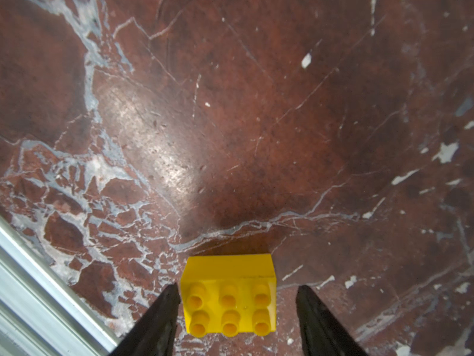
Depth of the yellow lego at pixel (227, 286) from the viewer (mm)? Answer: 99
